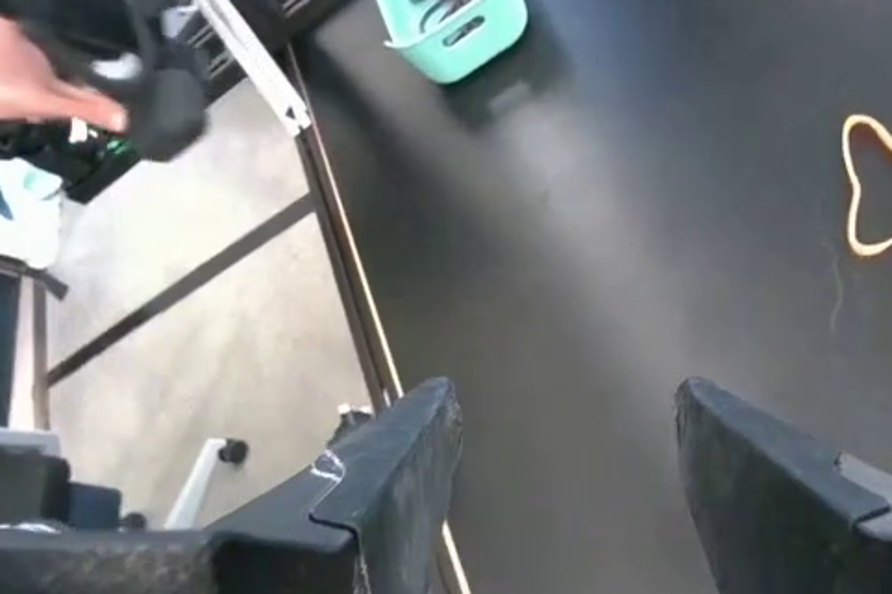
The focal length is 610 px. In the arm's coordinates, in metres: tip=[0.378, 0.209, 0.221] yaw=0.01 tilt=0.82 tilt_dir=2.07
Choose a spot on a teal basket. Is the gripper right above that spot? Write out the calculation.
Teal basket: pixel (450, 50)
Spot straight below the gripper: (749, 480)
Gap right in the image ≈ -0.156 m
Gap up in the image ≈ 0.289 m
Image right, in the arm's axes = (cos(yaw), sin(yaw)) = (cos(0.01), sin(0.01)) = (1.000, 0.010)
Image up, in the arm's axes = (-sin(yaw), cos(yaw)) = (-0.010, 1.000)
Move = gap right × image right + gap up × image up = -0.156 × (1.000, 0.010) + 0.289 × (-0.010, 1.000) = (-0.159, 0.287) m
New position = tip + move = (0.378, 0.209) + (-0.159, 0.287) = (0.219, 0.496) m
Length of the move = √((-0.159)² + 0.287²) = 0.328 m
Lined up (within 0.02 m)? 0.328 ≥ 0.02, so no
